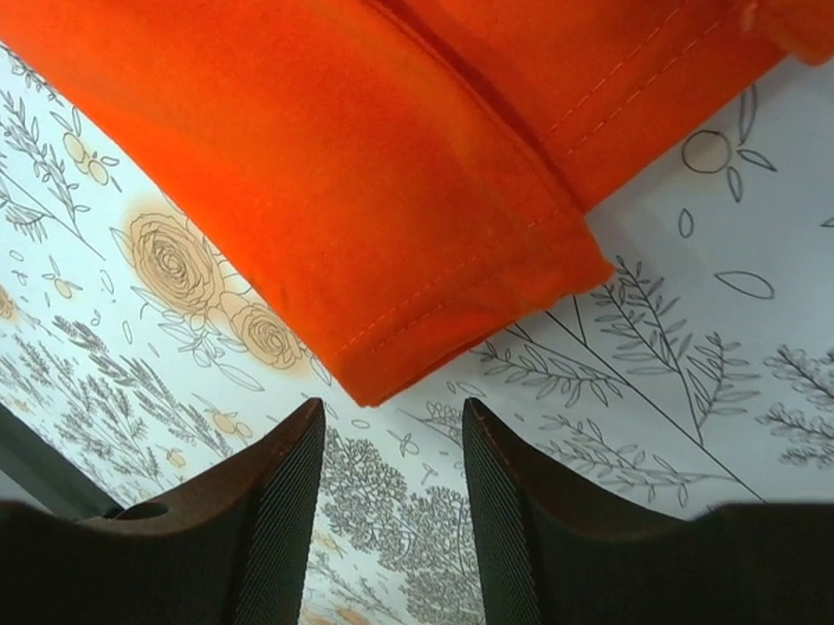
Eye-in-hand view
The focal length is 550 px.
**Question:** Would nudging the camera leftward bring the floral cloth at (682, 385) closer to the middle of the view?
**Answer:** no

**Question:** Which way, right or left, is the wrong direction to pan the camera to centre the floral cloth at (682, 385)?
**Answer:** left

